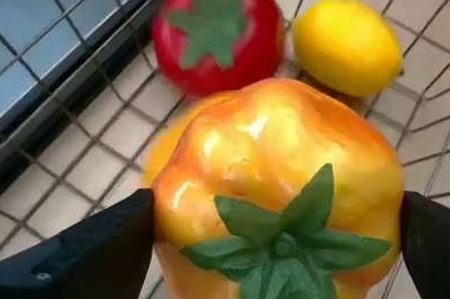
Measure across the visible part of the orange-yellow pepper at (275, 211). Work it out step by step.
Real size ~ 6.6 cm
Opposite edges: (154, 211), (400, 211)
Size in pixels = 400 - 154 = 246 px
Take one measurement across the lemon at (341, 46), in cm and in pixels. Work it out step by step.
Real size ~ 6.7 cm
Opposite edges: (295, 20), (397, 77)
Size in pixels = sqrt((397 - 295)**2 + (77 - 20)**2) = 117 px
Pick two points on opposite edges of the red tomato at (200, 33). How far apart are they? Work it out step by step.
Real size ~ 6.8 cm
Opposite edges: (154, 43), (281, 16)
Size in pixels = sqrt((281 - 154)**2 + (43 - 16)**2) = 130 px
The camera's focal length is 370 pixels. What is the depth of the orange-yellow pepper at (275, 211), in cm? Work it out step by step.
Depth = focal length * real size / size in pixels = 370 * 6.6 / 246 = 9.9 cm
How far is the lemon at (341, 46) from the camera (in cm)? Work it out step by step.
Depth = focal length * real size / size in pixels = 370 * 6.7 / 117 = 21.2 cm
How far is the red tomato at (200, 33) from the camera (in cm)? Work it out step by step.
Depth = focal length * real size / size in pixels = 370 * 6.8 / 130 = 19.4 cm
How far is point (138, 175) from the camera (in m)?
0.207
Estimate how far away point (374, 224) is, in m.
0.095
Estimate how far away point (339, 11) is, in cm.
20.4
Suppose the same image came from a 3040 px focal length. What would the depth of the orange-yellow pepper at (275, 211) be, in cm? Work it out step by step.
Depth = focal length * real size / size in pixels = 3040 * 6.6 / 246 = 81.6 cm
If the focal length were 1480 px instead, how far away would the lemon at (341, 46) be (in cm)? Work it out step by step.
Depth = focal length * real size / size in pixels = 1480 * 6.7 / 117 = 84.8 cm
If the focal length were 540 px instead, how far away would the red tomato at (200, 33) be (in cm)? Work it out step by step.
Depth = focal length * real size / size in pixels = 540 * 6.8 / 130 = 28.2 cm
